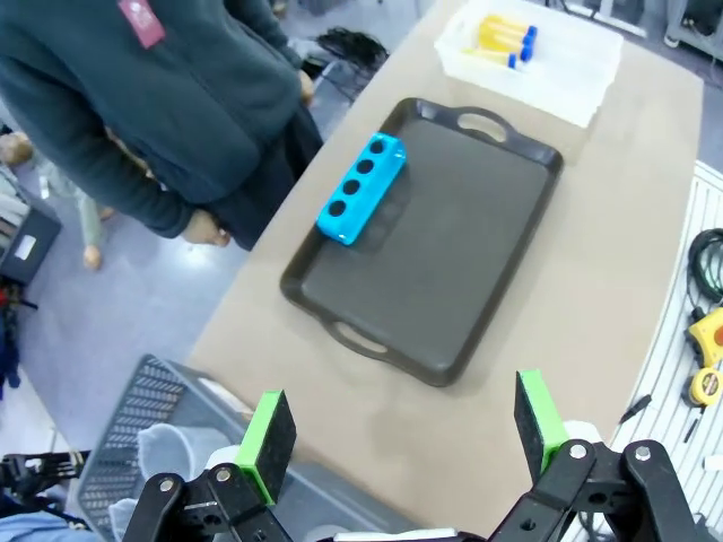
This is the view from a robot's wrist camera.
pixel (404, 363) z-depth:
52.0 centimeters.
the tubes at (508, 34) z-depth:
64.1 centimeters.
pixel (384, 32) z-depth:
201.4 centimeters.
pixel (643, 66) z-depth:
59.1 centimeters.
pixel (633, 219) z-depth:
51.9 centimeters.
pixel (59, 226) z-depth:
216.9 centimeters.
viewer distance to pixel (270, 121):
68.8 centimeters.
